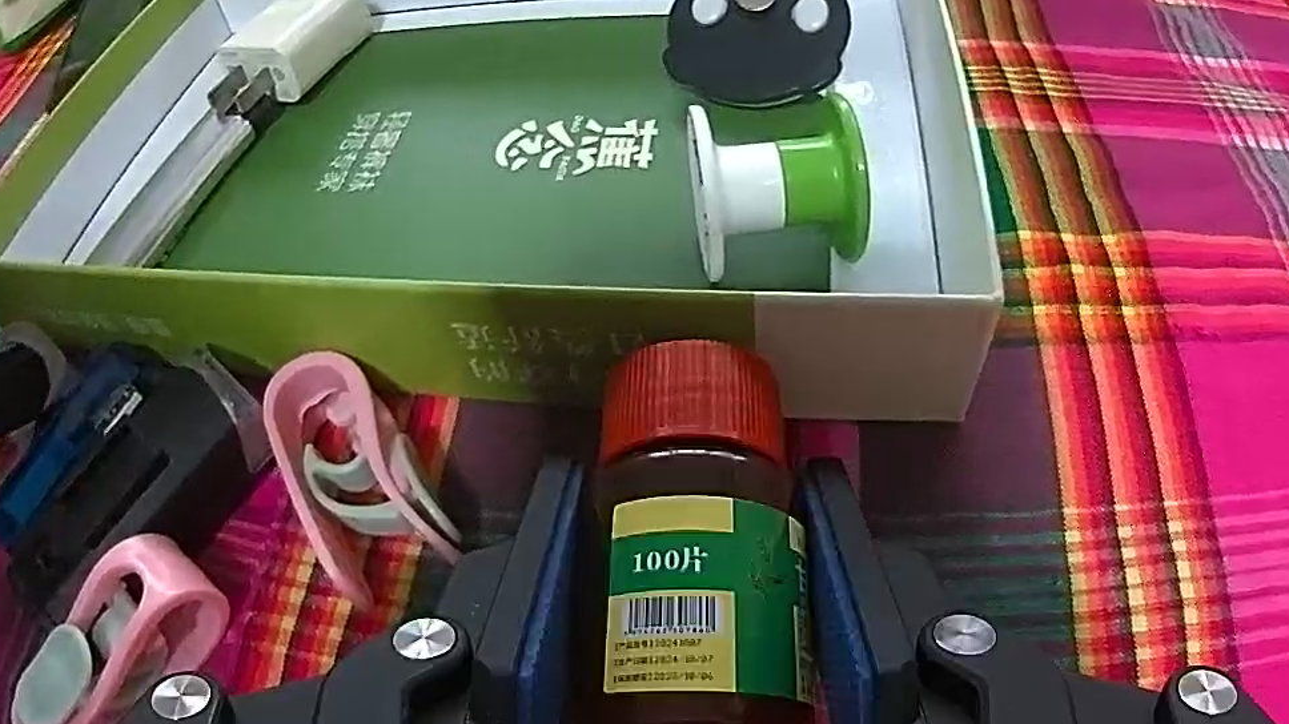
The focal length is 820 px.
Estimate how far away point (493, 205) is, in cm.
18.5
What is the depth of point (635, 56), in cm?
21.8
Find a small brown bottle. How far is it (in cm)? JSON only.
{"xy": [699, 659], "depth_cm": 8.4}
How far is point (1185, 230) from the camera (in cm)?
16.4
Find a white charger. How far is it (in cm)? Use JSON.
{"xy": [300, 33], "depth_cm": 21.3}
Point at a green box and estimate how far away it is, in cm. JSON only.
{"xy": [899, 328], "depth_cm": 12.0}
